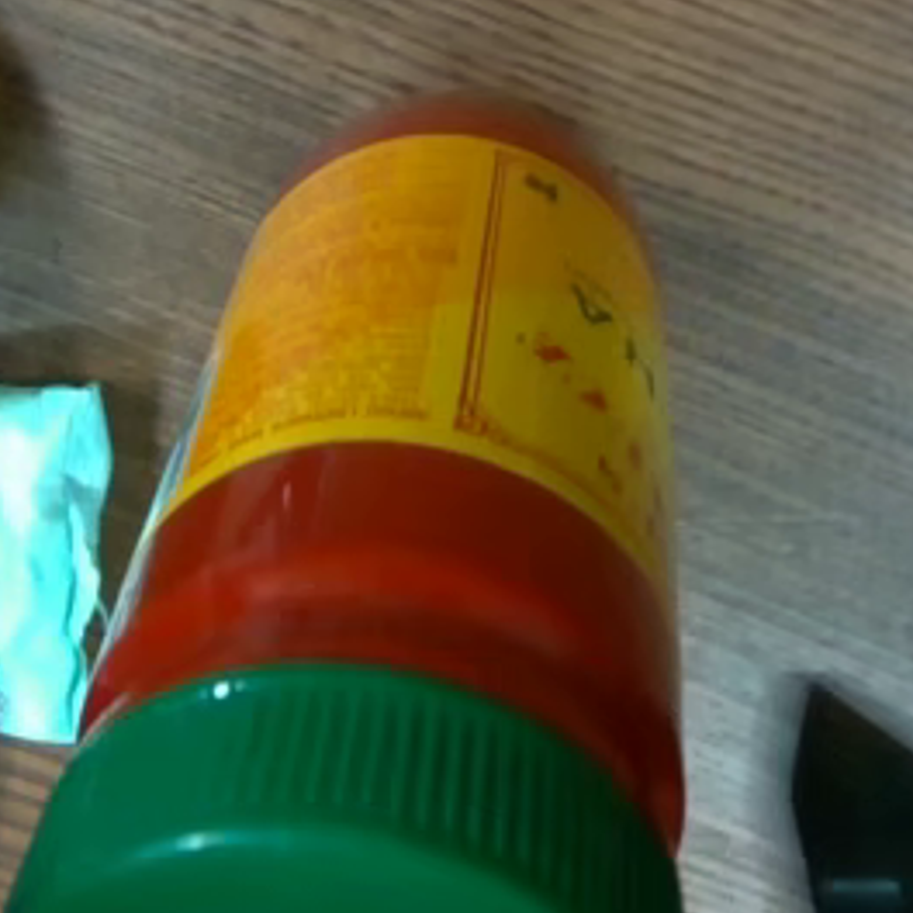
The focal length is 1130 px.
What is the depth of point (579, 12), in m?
0.185
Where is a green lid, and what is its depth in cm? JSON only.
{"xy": [316, 800], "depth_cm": 7.5}
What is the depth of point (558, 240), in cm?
13.3
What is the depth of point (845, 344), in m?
0.201
